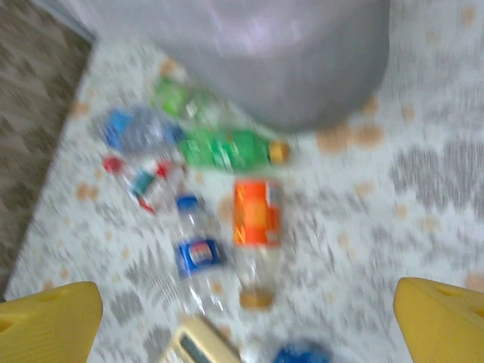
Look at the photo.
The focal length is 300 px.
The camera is 36.4 centimeters above the table.
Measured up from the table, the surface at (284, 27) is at 20.9 centimeters.
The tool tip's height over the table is 27.5 centimeters.
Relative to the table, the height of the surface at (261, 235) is 5.3 centimeters.
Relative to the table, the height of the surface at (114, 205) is 0.0 centimeters.
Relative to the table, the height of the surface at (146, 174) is 3.6 centimeters.
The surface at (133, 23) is 26.3 centimeters above the table.
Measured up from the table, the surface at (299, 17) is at 20.6 centimeters.
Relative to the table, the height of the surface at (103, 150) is 0.0 centimeters.
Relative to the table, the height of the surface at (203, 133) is 5.1 centimeters.
